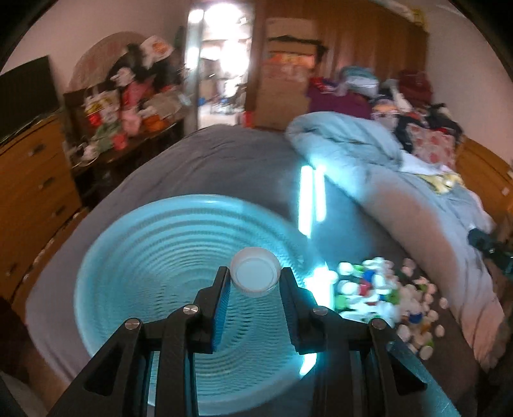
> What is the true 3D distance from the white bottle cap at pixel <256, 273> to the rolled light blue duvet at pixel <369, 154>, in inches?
As the crow flies, the white bottle cap at pixel <256, 273> to the rolled light blue duvet at pixel <369, 154> is 39.5 in.
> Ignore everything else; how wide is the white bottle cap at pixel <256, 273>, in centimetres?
From the image, the width of the white bottle cap at pixel <256, 273> is estimated at 3.1 cm.
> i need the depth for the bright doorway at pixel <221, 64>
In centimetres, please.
Seen from the camera, the bright doorway at pixel <221, 64> lies at a depth of 345.8 cm.
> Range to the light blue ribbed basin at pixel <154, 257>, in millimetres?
The estimated depth of the light blue ribbed basin at pixel <154, 257> from the camera is 325 mm.
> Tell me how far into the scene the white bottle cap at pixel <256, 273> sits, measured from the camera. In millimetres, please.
The estimated depth of the white bottle cap at pixel <256, 273> from the camera is 113 mm.
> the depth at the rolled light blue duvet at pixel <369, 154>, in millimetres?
Measured from the camera, the rolled light blue duvet at pixel <369, 154> is 837 mm away.
